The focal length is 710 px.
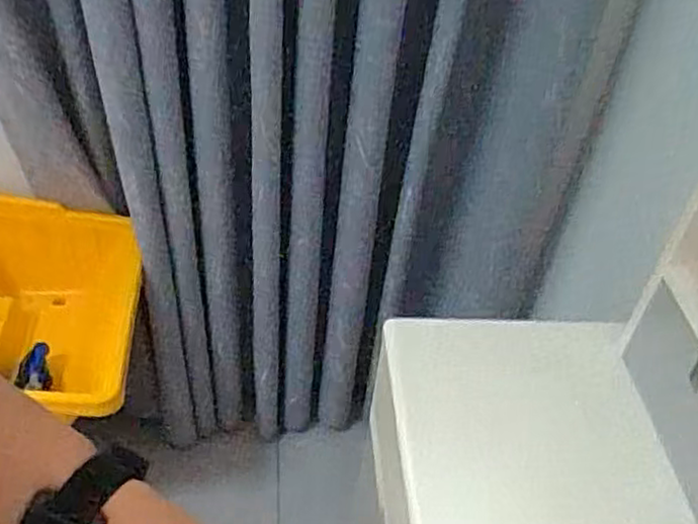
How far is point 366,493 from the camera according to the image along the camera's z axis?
1.384m

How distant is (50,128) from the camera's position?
3.621 ft

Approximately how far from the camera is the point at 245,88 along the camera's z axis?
1053 millimetres

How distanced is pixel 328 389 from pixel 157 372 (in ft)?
1.136

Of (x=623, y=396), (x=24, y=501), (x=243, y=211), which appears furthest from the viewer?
(x=243, y=211)

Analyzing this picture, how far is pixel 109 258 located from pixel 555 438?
2.668 ft

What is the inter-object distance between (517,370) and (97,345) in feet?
2.652

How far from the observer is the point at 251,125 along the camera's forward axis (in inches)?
42.73

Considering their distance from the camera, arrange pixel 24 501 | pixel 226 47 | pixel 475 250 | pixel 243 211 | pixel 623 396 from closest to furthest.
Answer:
pixel 24 501, pixel 623 396, pixel 226 47, pixel 243 211, pixel 475 250

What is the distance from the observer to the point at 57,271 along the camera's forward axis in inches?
47.75

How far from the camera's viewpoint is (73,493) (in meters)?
0.322

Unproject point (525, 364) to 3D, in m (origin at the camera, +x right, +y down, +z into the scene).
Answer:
(0.195, 0.117, 0.785)

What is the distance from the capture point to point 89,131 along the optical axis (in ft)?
3.645

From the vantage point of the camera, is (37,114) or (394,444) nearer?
(394,444)

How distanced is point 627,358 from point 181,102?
71.5cm

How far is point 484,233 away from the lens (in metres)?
1.301

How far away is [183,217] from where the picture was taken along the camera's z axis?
1.207 metres

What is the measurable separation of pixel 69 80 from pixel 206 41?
22.2 cm

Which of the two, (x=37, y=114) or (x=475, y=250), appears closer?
(x=37, y=114)

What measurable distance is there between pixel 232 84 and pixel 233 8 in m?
0.117

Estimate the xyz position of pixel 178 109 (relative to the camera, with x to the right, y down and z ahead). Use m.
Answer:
(-0.254, -0.220, 1.080)

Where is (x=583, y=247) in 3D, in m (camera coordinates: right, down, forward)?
(0.428, -0.021, 1.331)

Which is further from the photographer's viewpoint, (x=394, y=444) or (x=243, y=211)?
(x=243, y=211)
